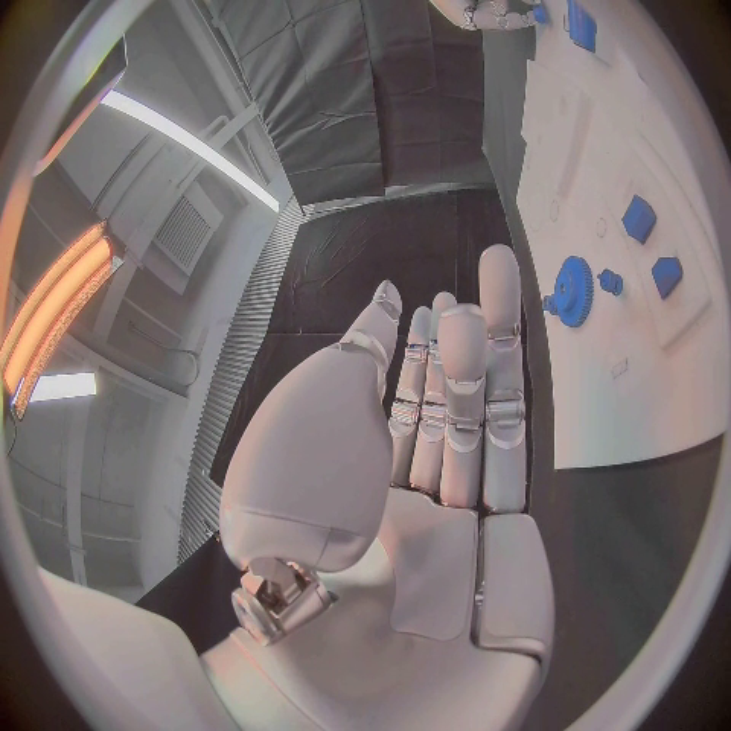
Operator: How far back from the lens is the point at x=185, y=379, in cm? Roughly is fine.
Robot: Close to 144 centimetres.
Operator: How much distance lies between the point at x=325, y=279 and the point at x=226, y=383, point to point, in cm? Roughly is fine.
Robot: Roughly 87 centimetres in a straight line.
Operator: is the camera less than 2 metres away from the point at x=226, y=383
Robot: Yes.
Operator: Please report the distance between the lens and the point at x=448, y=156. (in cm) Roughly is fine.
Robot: I'd say 83 centimetres.
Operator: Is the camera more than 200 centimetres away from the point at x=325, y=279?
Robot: No.
